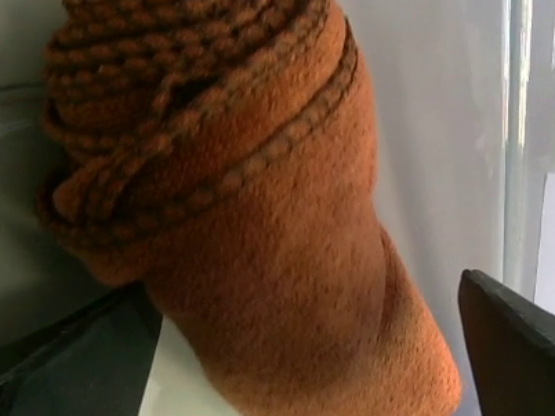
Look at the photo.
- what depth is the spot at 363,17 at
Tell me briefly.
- 165mm, roughly.
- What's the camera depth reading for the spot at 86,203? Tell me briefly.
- Roughly 98mm from the viewpoint.
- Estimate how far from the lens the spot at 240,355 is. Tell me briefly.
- Estimated at 118mm.
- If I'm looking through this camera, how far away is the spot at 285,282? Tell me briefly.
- The depth is 107mm.
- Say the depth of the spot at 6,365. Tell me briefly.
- Around 92mm.
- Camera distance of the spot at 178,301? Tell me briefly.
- Estimated at 108mm.
